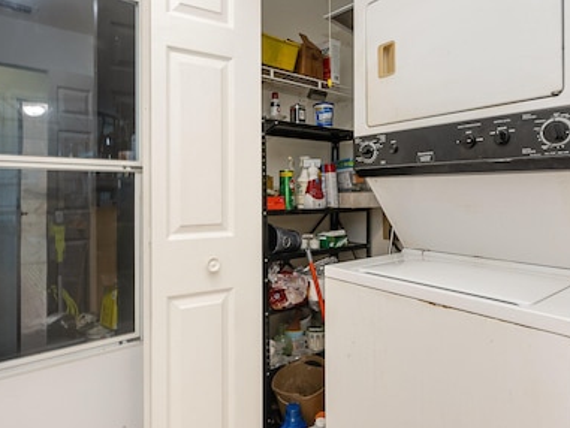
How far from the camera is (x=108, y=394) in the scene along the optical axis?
1.92 metres

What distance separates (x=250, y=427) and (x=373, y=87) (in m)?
1.52

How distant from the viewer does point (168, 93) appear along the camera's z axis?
148cm

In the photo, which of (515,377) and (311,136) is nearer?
(515,377)

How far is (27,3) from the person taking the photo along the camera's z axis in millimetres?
1607

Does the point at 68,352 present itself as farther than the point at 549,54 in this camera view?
Yes

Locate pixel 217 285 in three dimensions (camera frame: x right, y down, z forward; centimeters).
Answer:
(-28, 29, 166)

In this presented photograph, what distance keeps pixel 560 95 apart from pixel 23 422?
2260 mm

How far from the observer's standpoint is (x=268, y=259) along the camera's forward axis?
1.87m

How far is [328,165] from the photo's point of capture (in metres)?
2.21

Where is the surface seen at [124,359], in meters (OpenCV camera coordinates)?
(-0.77, 0.69, 1.97)

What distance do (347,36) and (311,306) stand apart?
5.84 ft

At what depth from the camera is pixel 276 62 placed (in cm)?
208

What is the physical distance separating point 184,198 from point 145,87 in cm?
45

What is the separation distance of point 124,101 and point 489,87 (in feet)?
5.20

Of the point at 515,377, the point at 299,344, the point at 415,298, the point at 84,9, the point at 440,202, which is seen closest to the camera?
the point at 515,377

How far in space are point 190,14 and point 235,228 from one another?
886mm

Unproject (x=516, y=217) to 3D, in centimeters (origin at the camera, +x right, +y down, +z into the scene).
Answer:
(74, 1, 125)

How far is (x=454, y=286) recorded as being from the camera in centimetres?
117

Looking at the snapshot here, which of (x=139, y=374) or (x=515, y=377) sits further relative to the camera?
(x=139, y=374)

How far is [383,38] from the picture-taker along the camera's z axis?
1433mm

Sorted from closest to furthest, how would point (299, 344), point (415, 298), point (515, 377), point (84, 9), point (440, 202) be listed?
1. point (515, 377)
2. point (415, 298)
3. point (440, 202)
4. point (84, 9)
5. point (299, 344)

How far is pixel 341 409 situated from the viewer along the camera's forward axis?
145cm
